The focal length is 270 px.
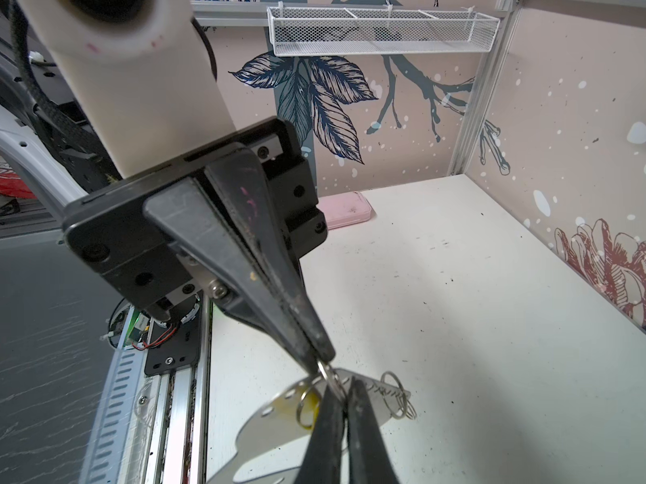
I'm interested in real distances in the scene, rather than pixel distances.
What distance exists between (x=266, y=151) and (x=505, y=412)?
1.460 ft

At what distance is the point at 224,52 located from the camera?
54.6 cm

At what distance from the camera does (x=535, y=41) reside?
55.0 cm

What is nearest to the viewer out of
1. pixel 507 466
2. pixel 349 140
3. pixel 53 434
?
pixel 507 466

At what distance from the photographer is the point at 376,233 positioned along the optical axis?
2.030ft

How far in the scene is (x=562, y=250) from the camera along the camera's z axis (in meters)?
0.57

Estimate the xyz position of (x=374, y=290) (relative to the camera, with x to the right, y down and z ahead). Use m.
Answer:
(0.100, 0.086, 0.510)

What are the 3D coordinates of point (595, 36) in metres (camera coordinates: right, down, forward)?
(0.500, -0.354, 0.451)

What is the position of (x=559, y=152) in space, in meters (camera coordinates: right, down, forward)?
(0.517, -0.183, 0.547)

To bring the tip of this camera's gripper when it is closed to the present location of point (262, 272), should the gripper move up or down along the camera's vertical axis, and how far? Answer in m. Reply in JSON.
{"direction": "up", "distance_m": 0.039}

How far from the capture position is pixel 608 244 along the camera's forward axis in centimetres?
48.8

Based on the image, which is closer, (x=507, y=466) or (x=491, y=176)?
(x=507, y=466)

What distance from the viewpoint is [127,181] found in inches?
4.54

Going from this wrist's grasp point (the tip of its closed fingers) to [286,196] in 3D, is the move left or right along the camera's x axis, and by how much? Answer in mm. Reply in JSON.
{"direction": "left", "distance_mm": 27}

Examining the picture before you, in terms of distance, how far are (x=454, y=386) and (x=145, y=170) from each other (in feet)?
1.45

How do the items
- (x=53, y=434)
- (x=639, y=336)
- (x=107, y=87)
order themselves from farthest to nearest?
(x=639, y=336), (x=53, y=434), (x=107, y=87)

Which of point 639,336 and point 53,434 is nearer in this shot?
point 53,434

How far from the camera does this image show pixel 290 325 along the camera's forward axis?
0.09 m

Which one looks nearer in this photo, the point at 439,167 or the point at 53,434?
the point at 53,434

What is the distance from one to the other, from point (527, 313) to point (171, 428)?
581mm

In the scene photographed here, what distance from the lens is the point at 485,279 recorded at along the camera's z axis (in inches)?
20.27

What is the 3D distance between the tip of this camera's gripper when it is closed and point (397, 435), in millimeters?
330

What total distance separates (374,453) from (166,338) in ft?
1.55

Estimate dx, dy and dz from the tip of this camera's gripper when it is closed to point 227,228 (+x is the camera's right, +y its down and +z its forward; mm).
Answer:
(-41, -53, 6)

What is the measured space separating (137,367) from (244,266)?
45.2 centimetres

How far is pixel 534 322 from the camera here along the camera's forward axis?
44.7 centimetres

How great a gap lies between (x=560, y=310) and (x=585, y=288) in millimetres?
96
